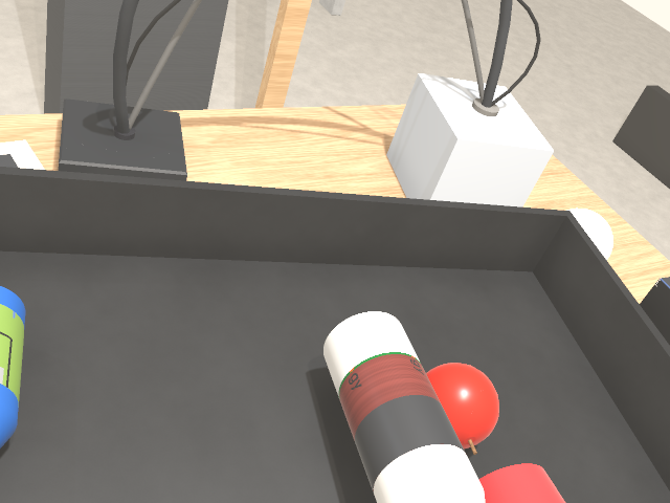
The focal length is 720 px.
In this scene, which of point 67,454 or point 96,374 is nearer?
point 67,454

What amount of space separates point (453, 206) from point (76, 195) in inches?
12.16

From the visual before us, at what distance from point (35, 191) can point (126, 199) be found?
0.206ft

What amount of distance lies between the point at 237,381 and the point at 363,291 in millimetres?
156

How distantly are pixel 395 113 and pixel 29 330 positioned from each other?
0.540 meters

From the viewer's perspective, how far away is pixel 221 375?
1.677 feet

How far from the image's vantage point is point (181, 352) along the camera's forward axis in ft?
1.695

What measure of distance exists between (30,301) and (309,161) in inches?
13.19

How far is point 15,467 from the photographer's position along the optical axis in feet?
1.375

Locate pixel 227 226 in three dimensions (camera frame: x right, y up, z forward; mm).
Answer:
(-86, 20, 579)

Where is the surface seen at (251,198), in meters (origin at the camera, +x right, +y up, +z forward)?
(-0.065, 0.041, 0.565)

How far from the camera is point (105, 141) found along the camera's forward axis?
63.3 centimetres

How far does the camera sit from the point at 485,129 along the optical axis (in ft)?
2.257

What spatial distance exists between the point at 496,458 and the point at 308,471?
0.145 m

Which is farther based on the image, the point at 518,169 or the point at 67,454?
the point at 518,169

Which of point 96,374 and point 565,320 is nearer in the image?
point 96,374

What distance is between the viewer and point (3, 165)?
1.893 ft

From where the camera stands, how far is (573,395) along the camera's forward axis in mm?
598

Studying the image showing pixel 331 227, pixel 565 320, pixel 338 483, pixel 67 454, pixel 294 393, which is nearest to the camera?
pixel 67 454

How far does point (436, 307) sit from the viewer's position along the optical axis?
24.93 inches

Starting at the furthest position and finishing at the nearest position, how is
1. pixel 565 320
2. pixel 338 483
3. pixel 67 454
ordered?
pixel 565 320 → pixel 338 483 → pixel 67 454

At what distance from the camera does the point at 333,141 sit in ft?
2.631

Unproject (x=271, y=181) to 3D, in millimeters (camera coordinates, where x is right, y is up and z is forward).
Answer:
(-62, 69, 711)
